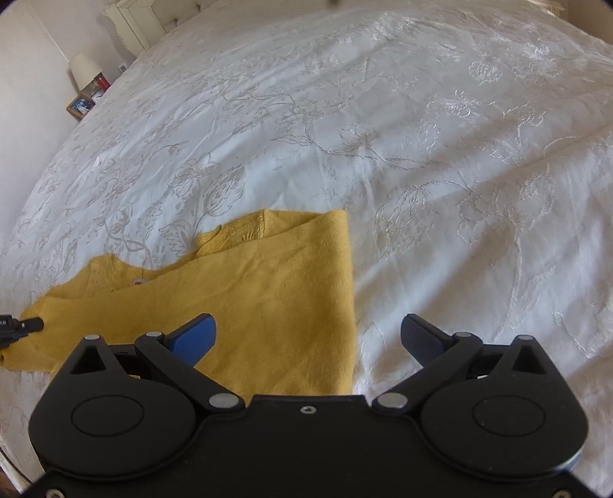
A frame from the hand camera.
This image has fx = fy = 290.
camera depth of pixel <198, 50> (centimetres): 75.0
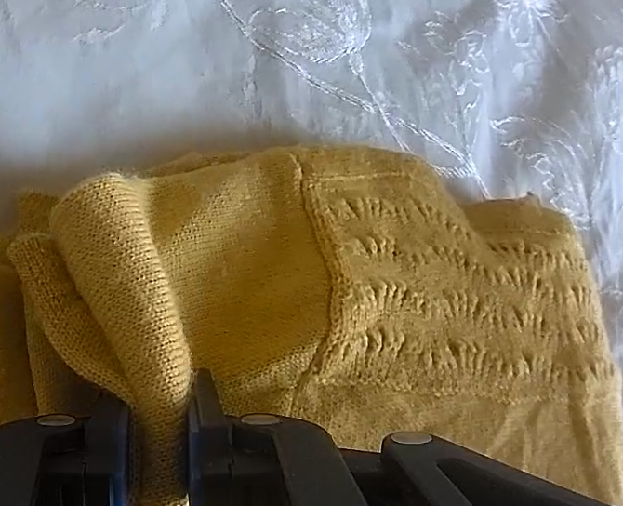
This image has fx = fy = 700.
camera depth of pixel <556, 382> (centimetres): 20.0
